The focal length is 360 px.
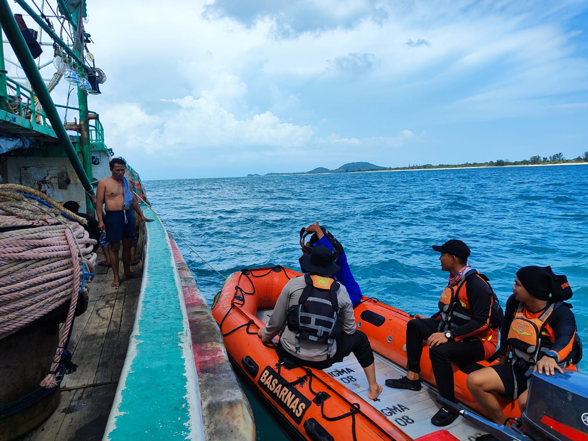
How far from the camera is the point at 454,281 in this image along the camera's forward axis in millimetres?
3276

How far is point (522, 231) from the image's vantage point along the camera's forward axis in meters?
14.6

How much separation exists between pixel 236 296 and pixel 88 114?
583cm

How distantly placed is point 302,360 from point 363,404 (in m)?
0.60

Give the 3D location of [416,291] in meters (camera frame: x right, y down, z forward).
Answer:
(3.00, 1.72, 8.73)

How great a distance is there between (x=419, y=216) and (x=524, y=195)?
47.3ft

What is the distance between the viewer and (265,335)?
10.9ft

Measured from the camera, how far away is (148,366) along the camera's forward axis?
156 centimetres

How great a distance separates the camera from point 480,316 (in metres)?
3.06

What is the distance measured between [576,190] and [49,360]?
134 ft

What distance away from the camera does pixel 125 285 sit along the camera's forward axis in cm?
422

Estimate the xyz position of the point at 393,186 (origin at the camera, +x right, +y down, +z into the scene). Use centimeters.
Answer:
(1364, -459, 4914)

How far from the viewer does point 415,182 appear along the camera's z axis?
192 ft

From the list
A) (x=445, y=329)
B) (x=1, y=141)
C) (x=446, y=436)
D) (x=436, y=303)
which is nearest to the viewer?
(x=446, y=436)

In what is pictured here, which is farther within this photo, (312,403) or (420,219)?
(420,219)

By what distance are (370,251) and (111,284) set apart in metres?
9.29

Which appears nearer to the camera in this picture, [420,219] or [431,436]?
[431,436]

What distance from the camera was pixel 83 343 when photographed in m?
2.85

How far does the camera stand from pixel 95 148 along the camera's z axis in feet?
42.9

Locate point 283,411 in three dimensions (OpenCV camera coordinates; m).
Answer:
(-0.10, 1.71, 3.20)

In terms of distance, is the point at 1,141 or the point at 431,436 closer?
the point at 431,436

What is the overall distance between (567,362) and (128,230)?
4.45 m

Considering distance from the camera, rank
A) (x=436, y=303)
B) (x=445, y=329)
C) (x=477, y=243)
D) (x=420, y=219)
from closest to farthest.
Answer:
(x=445, y=329) < (x=436, y=303) < (x=477, y=243) < (x=420, y=219)
